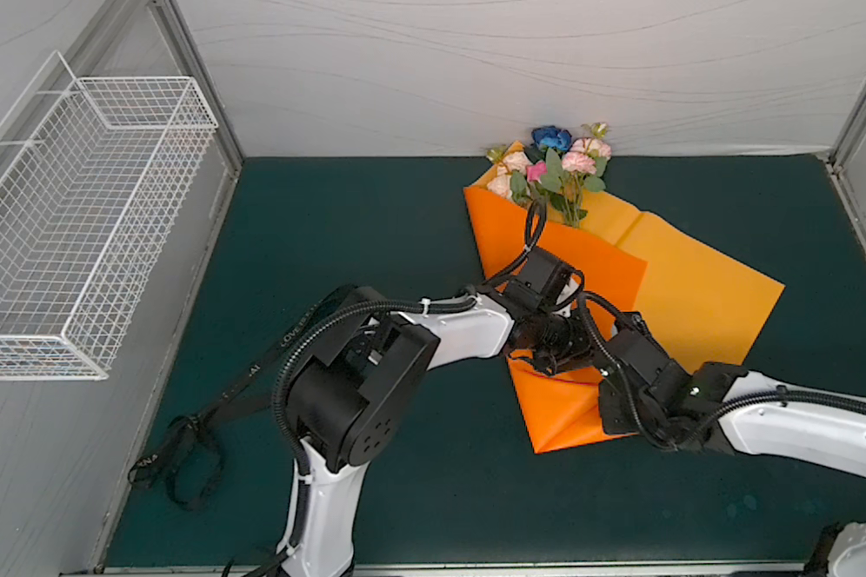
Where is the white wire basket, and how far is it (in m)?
(39, 261), 0.696 m
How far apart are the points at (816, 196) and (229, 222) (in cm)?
110.1
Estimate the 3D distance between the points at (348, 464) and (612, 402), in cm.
37.1
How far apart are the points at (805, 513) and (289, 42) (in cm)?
104.2
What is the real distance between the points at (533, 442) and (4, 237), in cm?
66.7
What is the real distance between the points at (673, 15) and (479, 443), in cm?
73.3
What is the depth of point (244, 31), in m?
1.04
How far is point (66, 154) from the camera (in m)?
0.76
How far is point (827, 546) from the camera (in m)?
0.68
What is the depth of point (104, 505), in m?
0.87
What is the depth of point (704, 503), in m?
0.83
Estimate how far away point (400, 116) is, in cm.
119.4
